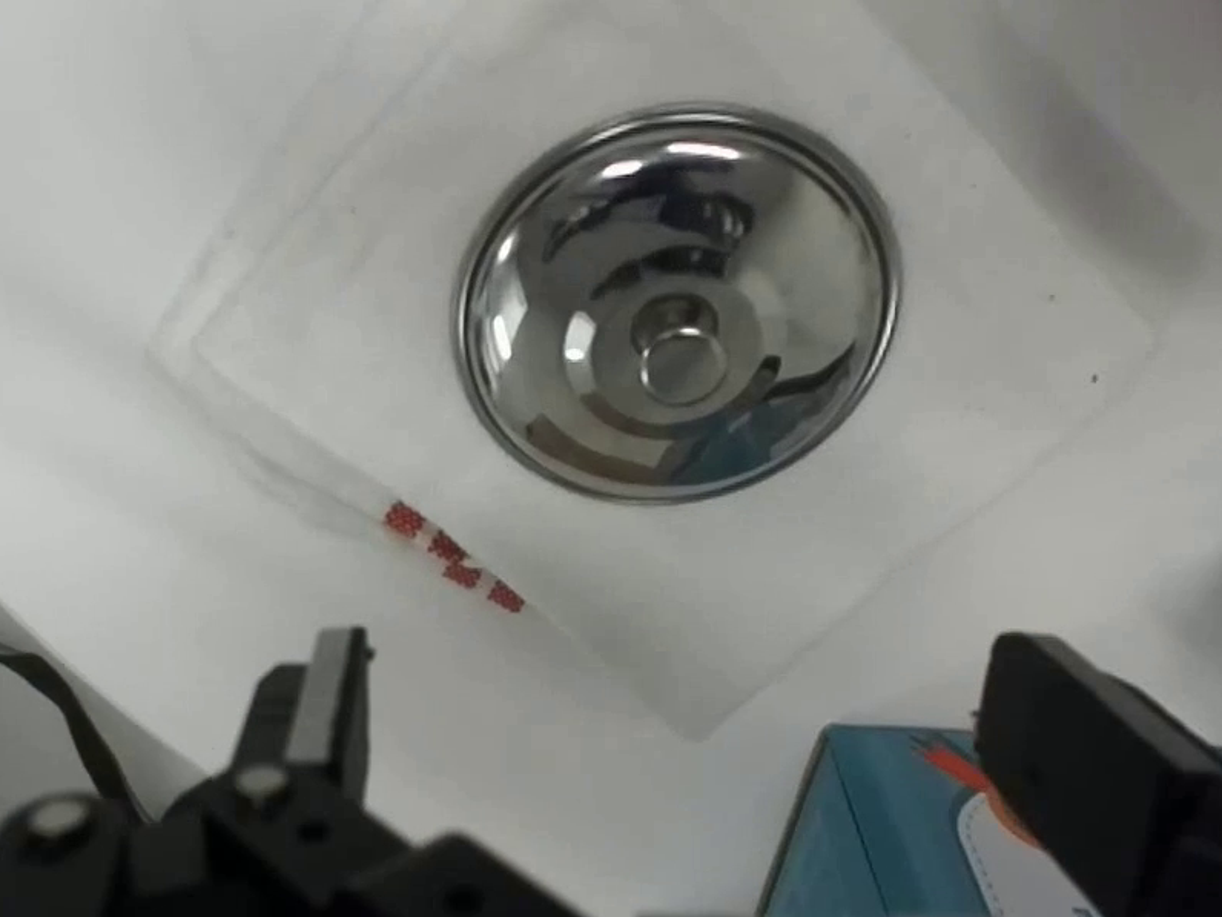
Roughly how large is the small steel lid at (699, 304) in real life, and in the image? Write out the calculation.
Physical span ≈ 9.2 cm
Opposite edges: (456, 304), (895, 304)
Span in the image = 895 - 456 = 439 px
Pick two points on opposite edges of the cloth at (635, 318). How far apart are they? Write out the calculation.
Physical span ≈ 17.2 cm
Opposite edges: (382, 40), (876, 582)
Span in the image = √((876 - 382)² + (582 - 40)²) = 733 px
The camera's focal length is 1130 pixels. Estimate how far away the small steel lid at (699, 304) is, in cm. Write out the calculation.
Distance = focal length · physical span / span in the image = 1130 · 9.2 / 439 = 23.7 cm
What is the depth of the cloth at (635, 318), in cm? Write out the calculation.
Distance = focal length · physical span / span in the image = 1130 · 17.2 / 733 = 26.5 cm
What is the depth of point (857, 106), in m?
0.215
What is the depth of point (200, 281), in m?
0.252
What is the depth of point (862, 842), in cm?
29.7
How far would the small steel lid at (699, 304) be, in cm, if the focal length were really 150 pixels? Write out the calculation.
Distance = focal length · physical span / span in the image = 150 · 9.2 / 439 = 3.1 cm
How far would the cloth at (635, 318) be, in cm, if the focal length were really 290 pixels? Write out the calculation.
Distance = focal length · physical span / span in the image = 290 · 17.2 / 733 = 6.8 cm
